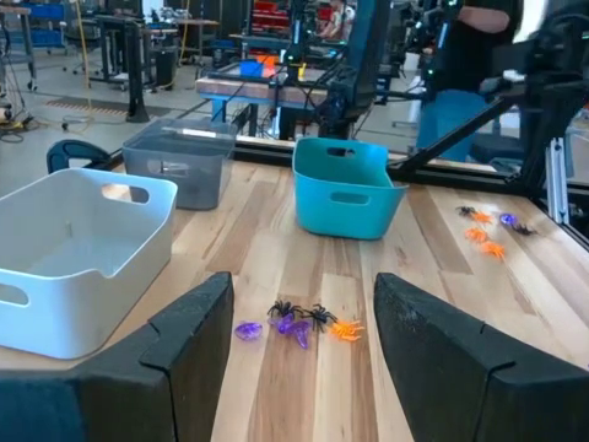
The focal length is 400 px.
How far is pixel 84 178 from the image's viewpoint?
42.5 cm

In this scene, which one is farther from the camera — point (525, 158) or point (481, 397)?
point (525, 158)

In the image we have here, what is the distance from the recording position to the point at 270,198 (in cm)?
61.6

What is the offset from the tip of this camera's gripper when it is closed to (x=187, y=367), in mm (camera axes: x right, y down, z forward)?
(-21, 4, -46)

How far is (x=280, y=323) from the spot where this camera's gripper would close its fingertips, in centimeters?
25.8

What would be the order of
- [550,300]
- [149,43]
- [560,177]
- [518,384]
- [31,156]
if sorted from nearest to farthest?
[518,384] < [550,300] < [560,177] < [31,156] < [149,43]

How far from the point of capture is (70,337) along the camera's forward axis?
283 millimetres

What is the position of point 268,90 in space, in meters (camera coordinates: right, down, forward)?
(-0.117, -0.566, 1.721)

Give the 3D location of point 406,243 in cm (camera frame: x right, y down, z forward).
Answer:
(14.6, 3.0, 52.8)

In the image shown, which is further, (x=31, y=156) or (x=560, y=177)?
(x=31, y=156)

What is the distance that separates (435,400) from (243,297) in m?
0.324

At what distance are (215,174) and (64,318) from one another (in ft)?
0.949

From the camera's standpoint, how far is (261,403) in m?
0.281

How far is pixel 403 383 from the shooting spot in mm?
89

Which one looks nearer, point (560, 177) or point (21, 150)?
point (560, 177)

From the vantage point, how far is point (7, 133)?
352.3 centimetres

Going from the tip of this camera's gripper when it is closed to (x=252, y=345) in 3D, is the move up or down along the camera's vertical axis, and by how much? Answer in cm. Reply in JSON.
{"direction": "down", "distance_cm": 8.4}

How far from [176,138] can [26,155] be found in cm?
320.4

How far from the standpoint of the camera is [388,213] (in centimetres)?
49.6

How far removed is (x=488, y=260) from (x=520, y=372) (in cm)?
49.8

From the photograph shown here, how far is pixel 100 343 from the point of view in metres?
0.305

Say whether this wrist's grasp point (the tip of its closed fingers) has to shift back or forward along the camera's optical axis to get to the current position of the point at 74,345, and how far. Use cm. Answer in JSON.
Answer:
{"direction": "forward", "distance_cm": 17.8}

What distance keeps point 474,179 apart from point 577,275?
0.942 feet

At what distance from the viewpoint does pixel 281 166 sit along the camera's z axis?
75.8 cm

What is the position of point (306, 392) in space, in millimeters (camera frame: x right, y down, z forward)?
(8, 127, 295)

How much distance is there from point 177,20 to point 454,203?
4486 mm

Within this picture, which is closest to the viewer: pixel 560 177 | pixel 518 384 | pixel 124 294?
pixel 518 384
